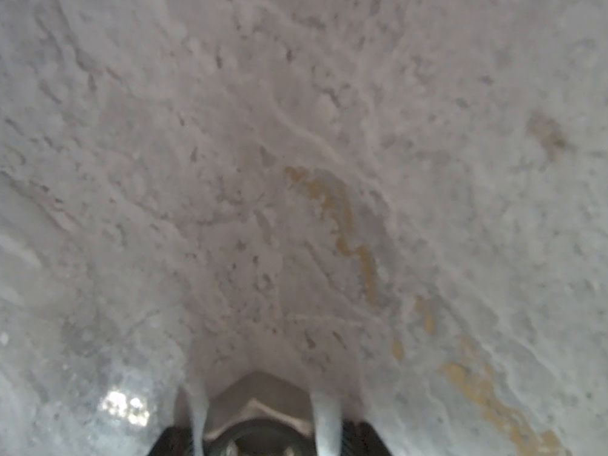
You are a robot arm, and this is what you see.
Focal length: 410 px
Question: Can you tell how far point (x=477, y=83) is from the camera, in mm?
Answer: Its depth is about 83 millimetres.

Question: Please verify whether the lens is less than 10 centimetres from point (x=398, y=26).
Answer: yes

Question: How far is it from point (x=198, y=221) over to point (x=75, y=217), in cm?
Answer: My estimate is 2.6 centimetres.

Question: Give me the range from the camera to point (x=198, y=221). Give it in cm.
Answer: Somewhere near 8.4 centimetres.

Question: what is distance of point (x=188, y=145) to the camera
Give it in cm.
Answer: I'd estimate 8.1 centimetres.

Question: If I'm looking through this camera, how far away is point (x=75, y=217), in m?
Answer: 0.082 metres from the camera.

